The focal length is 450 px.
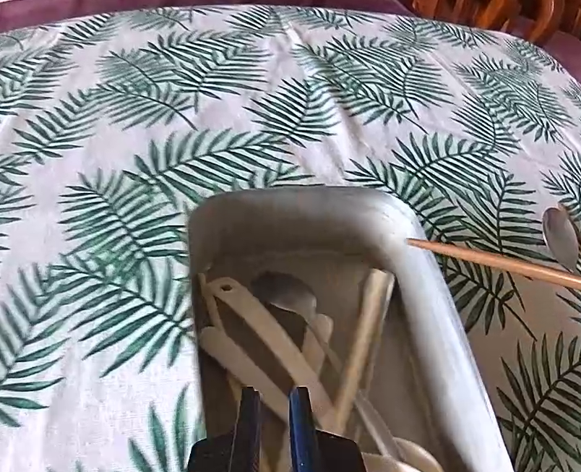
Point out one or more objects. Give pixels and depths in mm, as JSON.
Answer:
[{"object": "pale chopstick", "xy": [367, 335], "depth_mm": 230}, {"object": "gray tray", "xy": [450, 349], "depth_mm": 200}]

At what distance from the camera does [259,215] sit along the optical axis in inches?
9.53

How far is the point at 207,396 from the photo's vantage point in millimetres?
203

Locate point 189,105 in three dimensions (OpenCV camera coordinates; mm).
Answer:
(-86, -115, 371)

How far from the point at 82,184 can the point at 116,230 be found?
57mm

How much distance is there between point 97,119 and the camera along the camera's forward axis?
347mm

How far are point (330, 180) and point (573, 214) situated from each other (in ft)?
0.783

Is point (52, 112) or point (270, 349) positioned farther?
point (52, 112)

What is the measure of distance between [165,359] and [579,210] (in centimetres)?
38.4

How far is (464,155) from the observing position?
381 mm

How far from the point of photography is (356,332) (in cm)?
23.7

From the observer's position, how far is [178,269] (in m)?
0.258

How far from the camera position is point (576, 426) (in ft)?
0.724

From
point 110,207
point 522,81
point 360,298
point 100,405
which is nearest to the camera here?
point 100,405

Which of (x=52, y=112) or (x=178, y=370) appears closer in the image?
(x=178, y=370)

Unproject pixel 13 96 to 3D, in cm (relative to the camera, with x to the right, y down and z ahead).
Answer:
(-27.1, -14.8, 36.6)

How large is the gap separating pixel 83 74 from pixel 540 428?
48.7 cm

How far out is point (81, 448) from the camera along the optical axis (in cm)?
18.1
